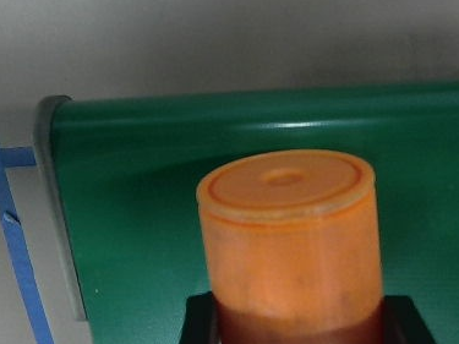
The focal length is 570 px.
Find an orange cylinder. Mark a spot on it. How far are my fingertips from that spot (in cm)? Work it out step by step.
Where the fingertips would meet: pixel (298, 328), depth ≈ 16.0 cm
Orange cylinder: pixel (290, 225), depth ≈ 13.0 cm
Forward = object depth - fingertip depth = 13.0 - 16.0 = -3.0 cm
Right of the fingertips ≈ -0.4 cm
Down from the fingertips ≈ -3.4 cm
Distance = √(forward² + right² + down²) = √((-3.0)² + (-0.4)² + (-3.4)²) = 4.6 cm
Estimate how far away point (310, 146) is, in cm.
17.6
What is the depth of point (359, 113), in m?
0.173
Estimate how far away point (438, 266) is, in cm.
18.5
